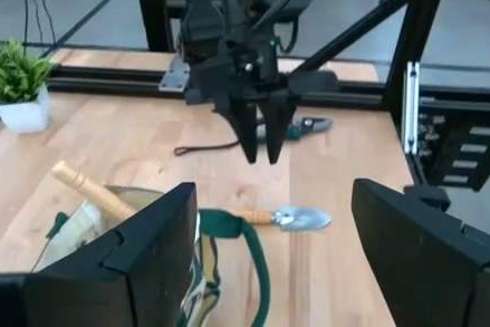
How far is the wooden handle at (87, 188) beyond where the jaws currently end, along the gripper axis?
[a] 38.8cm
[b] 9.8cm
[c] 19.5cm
c
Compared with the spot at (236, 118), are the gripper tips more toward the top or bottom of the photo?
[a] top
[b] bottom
b
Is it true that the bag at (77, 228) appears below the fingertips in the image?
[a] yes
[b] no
a
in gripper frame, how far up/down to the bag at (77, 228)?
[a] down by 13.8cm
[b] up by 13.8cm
a
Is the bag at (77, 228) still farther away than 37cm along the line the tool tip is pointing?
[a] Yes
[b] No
b
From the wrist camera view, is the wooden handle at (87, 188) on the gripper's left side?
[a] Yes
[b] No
a
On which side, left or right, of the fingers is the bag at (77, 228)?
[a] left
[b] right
a
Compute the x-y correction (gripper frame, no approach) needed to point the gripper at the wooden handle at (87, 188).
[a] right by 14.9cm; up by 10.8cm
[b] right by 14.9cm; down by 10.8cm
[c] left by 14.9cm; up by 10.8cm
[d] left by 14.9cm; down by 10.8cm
d
